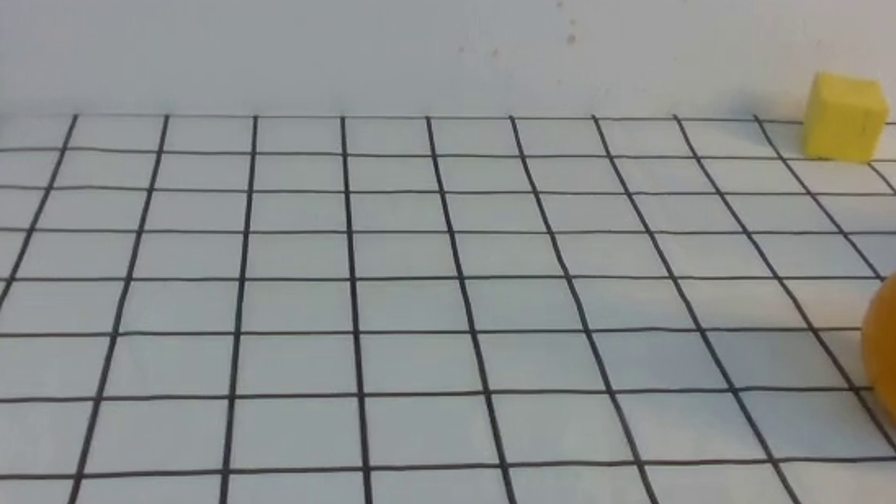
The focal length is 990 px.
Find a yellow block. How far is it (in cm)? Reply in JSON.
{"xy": [846, 113], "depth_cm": 56.2}
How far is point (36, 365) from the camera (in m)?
0.399
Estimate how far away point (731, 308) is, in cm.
45.4
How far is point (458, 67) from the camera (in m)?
0.586
